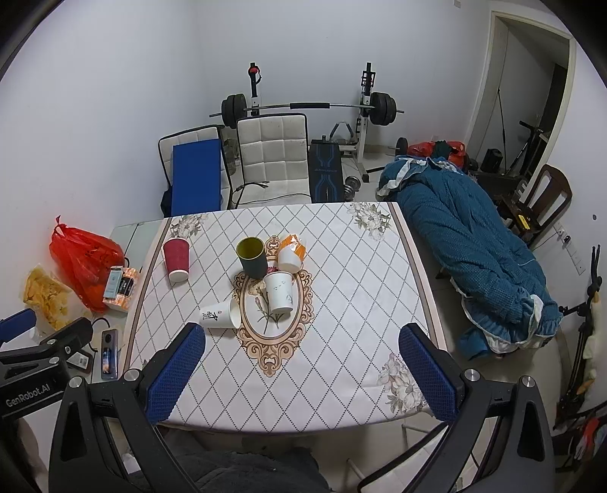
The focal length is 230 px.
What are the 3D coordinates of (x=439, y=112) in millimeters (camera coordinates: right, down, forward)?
(1551, -1634, 1905)

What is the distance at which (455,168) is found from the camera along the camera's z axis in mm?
1705

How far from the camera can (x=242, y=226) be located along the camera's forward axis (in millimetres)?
755

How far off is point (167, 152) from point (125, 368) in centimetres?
120.3

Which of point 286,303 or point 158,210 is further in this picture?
point 158,210

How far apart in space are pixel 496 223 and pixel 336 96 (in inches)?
70.32

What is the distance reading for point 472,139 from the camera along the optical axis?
6.885 ft

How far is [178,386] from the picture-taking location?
0.258 ft

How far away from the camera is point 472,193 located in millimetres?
1347

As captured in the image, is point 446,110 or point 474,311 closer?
point 474,311

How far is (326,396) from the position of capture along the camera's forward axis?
45.0cm

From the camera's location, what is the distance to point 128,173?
0.866m

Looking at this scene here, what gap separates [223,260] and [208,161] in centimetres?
76.7

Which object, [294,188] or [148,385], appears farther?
[294,188]

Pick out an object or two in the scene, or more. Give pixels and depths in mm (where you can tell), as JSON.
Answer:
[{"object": "blue quilt", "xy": [466, 250], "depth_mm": 1070}, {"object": "patterned tablecloth", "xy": [341, 341], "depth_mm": 528}, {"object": "red ribbed paper cup", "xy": [177, 259], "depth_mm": 605}, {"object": "dark green cup", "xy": [252, 256], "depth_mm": 600}, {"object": "orange-and-white cup", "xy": [291, 253], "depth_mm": 604}, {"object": "red plastic bag", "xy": [85, 259]}]

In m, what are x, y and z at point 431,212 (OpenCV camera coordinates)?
(0.844, -0.293, 1.330)

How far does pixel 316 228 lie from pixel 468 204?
125.8 centimetres

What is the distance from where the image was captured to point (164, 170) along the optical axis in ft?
3.962
